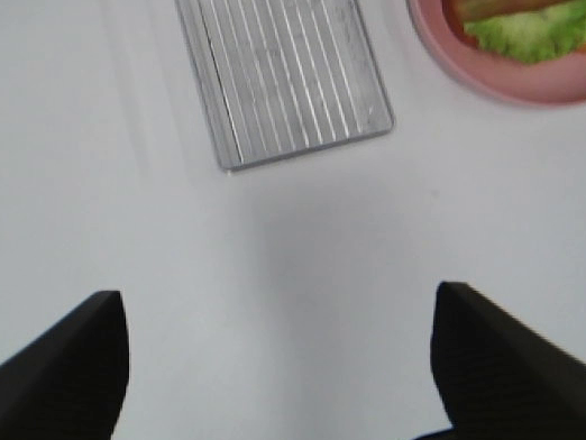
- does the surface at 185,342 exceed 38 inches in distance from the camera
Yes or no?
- No.
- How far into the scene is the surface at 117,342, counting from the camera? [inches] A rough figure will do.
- 4 inches.
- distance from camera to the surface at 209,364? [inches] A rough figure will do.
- 17 inches.
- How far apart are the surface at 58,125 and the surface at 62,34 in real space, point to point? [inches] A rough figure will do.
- 3 inches.
